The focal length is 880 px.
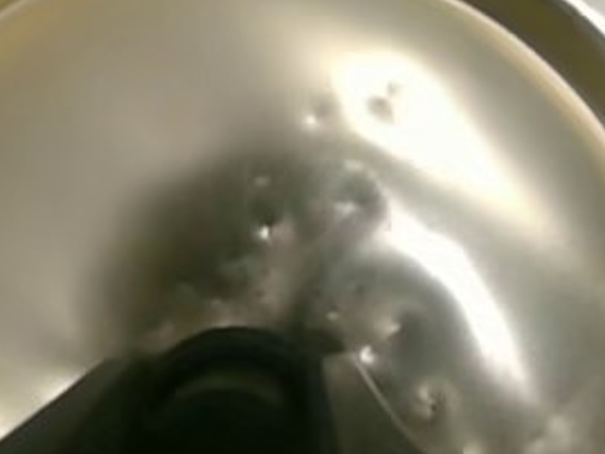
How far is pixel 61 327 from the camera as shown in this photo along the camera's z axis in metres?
0.140

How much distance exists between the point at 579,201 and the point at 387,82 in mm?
35

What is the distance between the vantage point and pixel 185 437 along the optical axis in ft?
0.371

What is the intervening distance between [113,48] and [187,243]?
0.032 m

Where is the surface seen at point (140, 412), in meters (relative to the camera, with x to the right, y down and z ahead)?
(-0.022, 0.025, 0.119)

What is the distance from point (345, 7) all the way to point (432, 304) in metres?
0.048

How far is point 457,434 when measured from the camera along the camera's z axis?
0.461ft

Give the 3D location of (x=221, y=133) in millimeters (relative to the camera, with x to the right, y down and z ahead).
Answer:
(-12, -14, 135)

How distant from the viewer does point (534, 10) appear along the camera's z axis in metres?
0.126

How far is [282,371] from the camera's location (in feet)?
0.405

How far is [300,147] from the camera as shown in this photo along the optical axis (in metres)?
0.135

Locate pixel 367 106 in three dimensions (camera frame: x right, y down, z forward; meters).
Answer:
(0.010, -0.019, 0.134)

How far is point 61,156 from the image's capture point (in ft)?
0.446

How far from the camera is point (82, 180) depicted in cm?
13.7

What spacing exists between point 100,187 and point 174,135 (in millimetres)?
14

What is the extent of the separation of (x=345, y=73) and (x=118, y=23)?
1.39 inches

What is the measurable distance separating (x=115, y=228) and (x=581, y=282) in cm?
7.3

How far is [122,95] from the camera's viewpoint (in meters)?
0.134
